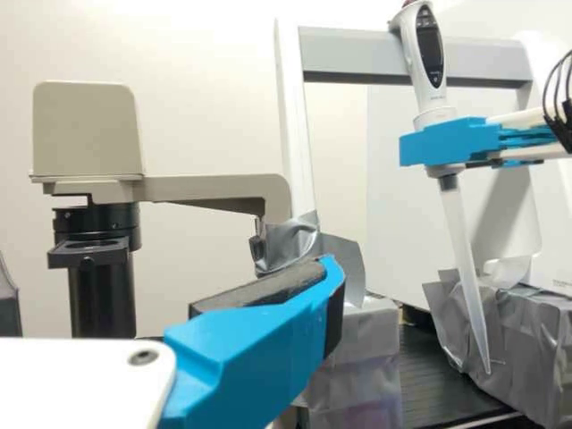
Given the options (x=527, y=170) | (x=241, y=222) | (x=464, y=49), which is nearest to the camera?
(x=464, y=49)

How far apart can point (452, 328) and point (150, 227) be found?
31.25 inches

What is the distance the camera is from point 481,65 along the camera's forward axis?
1.348 ft

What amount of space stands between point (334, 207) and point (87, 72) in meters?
0.684

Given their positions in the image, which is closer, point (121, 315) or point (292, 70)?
point (121, 315)

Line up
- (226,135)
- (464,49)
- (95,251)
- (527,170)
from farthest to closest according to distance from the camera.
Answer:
1. (226,135)
2. (527,170)
3. (464,49)
4. (95,251)

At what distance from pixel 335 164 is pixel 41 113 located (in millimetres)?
863

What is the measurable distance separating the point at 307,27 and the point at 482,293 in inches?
13.24

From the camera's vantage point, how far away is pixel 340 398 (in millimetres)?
329

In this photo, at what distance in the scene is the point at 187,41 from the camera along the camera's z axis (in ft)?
3.089

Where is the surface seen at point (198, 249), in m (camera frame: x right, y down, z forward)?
(-0.236, 0.095, 1.056)

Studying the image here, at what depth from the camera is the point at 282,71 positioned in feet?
1.208

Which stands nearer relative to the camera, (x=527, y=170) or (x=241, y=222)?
(x=527, y=170)

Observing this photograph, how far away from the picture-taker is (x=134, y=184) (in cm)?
29.8

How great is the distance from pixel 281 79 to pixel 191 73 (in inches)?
25.72

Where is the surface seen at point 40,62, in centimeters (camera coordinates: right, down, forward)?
(-54.2, -33.8, 87.1)

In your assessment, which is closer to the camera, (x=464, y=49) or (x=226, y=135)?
(x=464, y=49)

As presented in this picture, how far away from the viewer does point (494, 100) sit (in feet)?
1.610

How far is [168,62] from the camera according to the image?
0.934 metres

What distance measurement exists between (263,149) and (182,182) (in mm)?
686

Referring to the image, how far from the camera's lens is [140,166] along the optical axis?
294 mm

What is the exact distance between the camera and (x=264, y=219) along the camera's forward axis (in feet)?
1.089

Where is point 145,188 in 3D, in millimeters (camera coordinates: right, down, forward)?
(-108, -21, 302)
